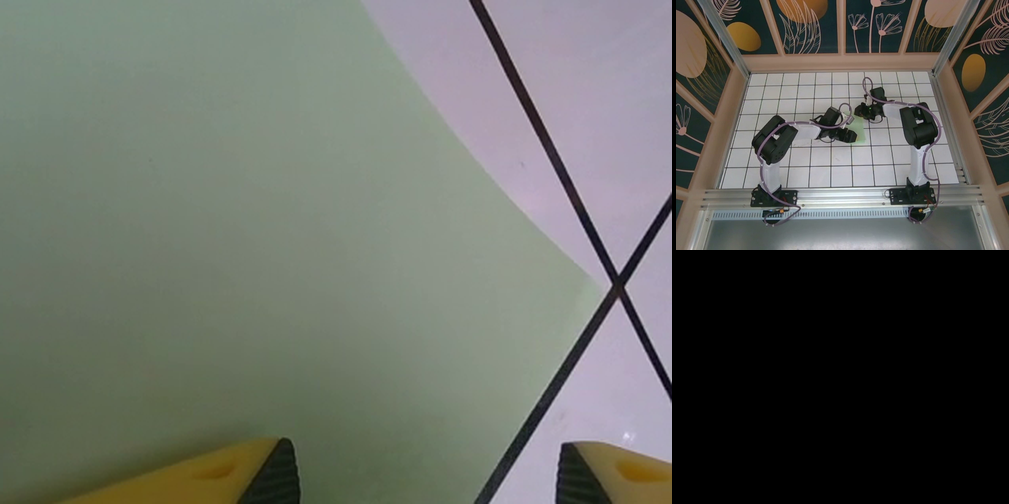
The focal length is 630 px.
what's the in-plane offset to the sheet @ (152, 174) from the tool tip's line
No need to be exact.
left 4 cm, then up 4 cm
